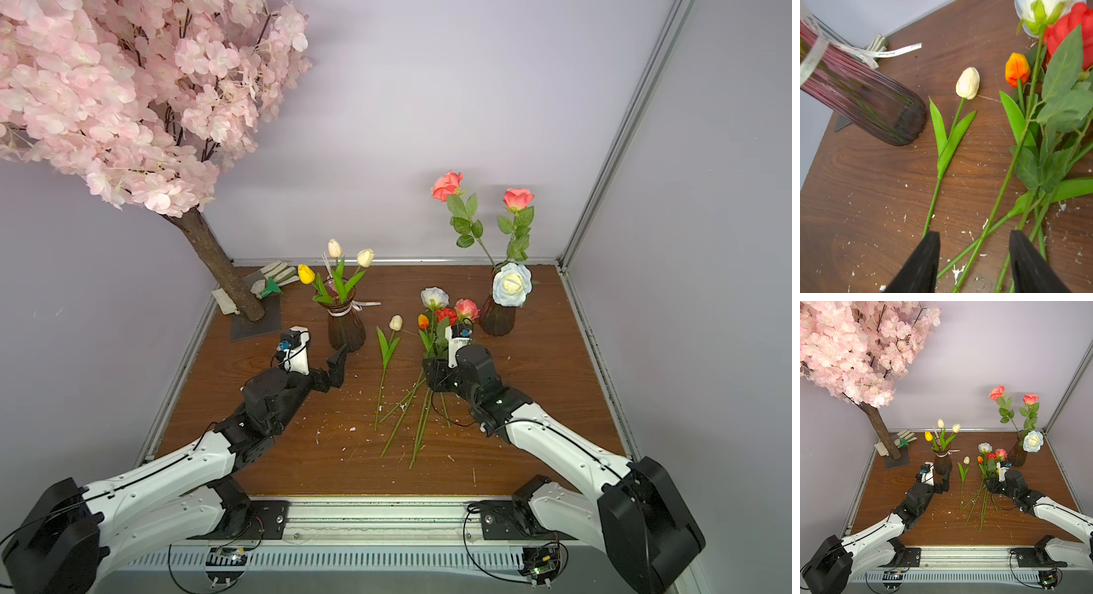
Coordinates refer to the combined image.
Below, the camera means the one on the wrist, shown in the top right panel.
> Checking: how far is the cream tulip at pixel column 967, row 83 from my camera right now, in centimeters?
25.7 centimeters.
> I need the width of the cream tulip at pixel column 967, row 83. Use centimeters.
3.4 centimeters.
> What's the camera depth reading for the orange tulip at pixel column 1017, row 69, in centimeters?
21.2 centimeters.
